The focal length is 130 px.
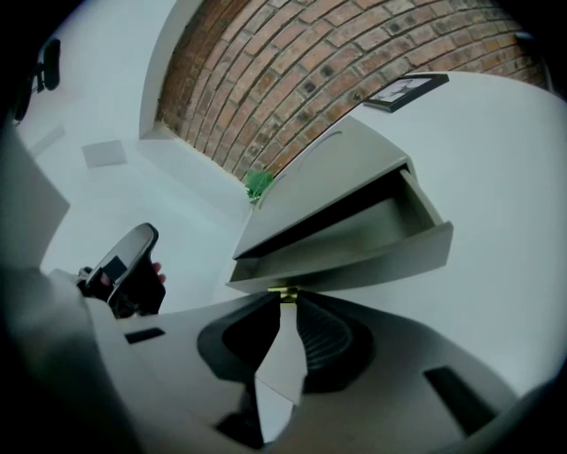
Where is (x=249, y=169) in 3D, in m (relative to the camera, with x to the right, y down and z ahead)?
(-0.180, -0.261, 0.590)

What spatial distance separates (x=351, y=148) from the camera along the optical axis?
0.102 m

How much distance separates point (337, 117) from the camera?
14.46 inches

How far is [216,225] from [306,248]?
1.886ft

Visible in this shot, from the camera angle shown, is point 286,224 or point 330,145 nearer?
point 286,224

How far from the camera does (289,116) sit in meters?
0.396

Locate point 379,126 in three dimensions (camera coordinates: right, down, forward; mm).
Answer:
(163, -175, 176)

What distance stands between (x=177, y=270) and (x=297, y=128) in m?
0.732

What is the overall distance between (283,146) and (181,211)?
0.552 m

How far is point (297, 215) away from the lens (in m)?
0.120

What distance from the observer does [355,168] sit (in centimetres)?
8.3

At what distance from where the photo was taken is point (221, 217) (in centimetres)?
56.9

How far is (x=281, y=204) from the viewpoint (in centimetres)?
16.1

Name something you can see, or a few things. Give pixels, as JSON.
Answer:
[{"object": "small brass knob", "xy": [282, 292]}]

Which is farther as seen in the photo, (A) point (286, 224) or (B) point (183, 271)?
(B) point (183, 271)

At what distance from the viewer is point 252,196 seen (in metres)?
0.544

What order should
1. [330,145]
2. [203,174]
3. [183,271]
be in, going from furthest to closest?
1. [203,174]
2. [183,271]
3. [330,145]

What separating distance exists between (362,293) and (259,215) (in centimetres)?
17.9
